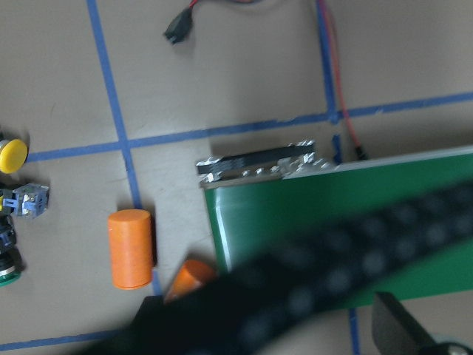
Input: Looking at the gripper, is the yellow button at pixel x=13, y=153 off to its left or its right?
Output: Left.
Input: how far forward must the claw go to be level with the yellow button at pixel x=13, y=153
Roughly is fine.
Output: Approx. 22 cm.
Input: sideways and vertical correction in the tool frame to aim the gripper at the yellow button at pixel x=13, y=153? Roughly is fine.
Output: Left by 26 cm, up by 6 cm.
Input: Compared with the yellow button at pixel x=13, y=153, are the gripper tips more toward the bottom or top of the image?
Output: Bottom.
